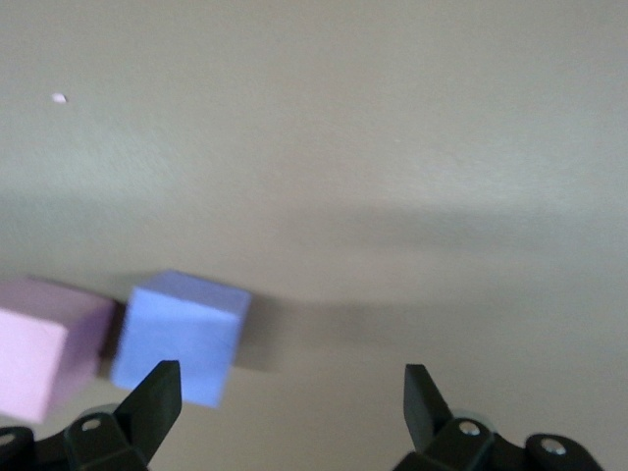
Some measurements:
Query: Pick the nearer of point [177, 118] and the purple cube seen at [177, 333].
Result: The purple cube seen at [177, 333] is nearer.
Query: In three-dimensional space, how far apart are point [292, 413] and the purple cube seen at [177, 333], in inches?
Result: 4.9 inches or so.
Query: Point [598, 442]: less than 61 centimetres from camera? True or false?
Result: True.
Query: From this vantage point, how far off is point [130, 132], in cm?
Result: About 26.1 centimetres.
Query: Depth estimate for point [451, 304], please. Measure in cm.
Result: Maybe 29.6 centimetres.
